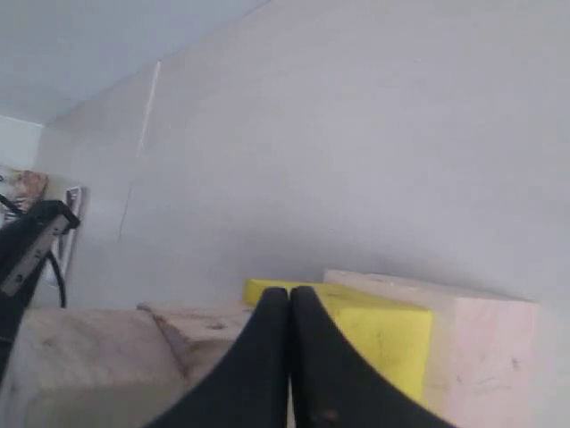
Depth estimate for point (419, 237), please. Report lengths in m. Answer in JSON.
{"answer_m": 0.300}

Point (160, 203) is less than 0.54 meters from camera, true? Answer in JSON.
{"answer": false}

